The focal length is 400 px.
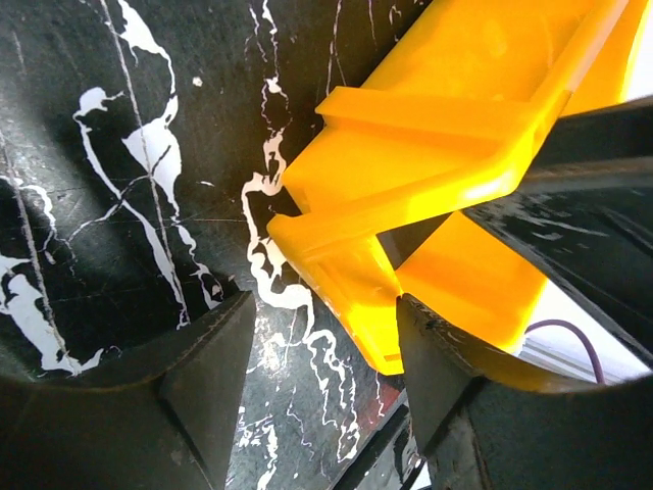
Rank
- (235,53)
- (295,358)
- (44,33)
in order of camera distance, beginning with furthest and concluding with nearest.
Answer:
(295,358) > (235,53) > (44,33)

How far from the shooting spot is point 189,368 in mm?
84

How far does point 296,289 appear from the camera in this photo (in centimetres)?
17.4

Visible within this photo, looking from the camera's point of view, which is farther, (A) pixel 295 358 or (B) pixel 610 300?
(A) pixel 295 358

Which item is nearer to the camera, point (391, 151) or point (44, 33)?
point (44, 33)

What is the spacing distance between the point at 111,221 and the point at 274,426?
0.442ft

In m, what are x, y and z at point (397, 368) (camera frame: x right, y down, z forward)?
(0.031, 0.053, 0.177)

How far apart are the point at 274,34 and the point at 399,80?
4.8 centimetres

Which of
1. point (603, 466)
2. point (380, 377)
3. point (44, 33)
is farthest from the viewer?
point (380, 377)

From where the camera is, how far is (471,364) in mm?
81

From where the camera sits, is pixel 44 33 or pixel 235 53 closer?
pixel 44 33

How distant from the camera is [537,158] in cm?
15.5

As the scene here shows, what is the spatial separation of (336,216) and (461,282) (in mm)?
112

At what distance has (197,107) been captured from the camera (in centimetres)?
11.3

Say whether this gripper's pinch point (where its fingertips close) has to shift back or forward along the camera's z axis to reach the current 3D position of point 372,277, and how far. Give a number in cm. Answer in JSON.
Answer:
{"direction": "back", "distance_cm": 1.8}

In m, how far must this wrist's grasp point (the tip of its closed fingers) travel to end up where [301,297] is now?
0.031

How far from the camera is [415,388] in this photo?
11.9cm

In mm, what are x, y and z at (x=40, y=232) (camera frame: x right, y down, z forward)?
(-68, -4, 93)

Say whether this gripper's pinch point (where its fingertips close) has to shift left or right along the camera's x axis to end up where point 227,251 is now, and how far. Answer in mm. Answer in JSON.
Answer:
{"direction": "left", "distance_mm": 33}

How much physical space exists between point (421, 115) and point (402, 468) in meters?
0.343

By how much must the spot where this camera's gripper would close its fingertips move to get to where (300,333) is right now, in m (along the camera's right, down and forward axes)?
(-0.011, 0.020, 0.037)

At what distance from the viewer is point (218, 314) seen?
0.116 meters

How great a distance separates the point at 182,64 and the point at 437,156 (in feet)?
0.241

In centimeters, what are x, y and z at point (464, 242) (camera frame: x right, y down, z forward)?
(7.3, -0.3, 21.1)

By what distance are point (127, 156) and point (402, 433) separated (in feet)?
1.062

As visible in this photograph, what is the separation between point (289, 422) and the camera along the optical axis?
0.205m

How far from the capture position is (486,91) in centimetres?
12.3
